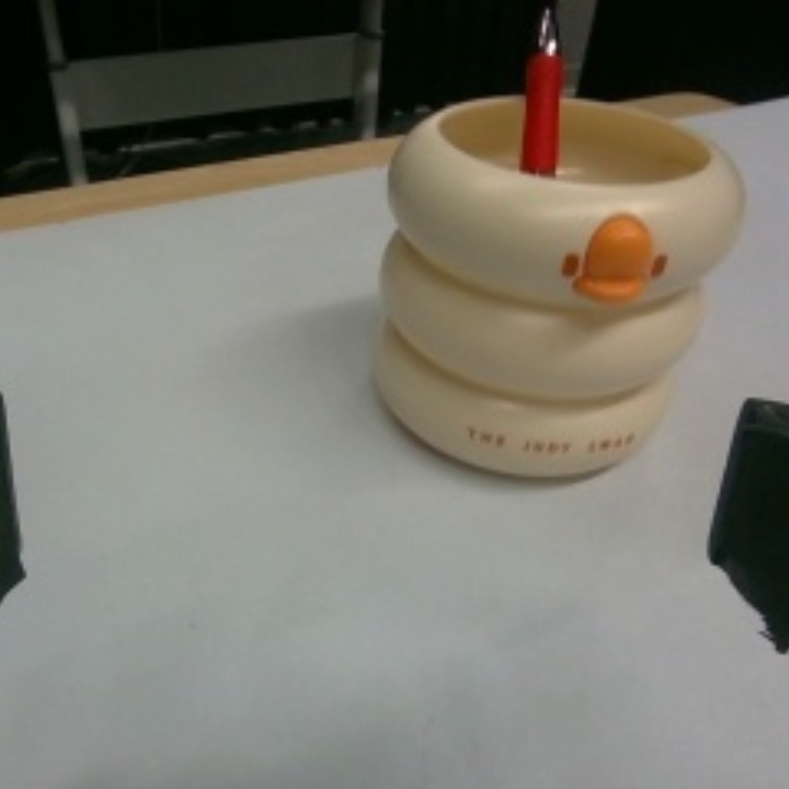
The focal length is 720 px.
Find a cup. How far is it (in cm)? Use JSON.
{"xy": [544, 271], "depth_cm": 18.5}
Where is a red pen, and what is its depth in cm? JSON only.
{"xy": [544, 64], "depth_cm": 20.1}
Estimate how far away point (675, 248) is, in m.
0.18
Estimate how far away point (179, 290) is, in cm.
33.3
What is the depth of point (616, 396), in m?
0.22
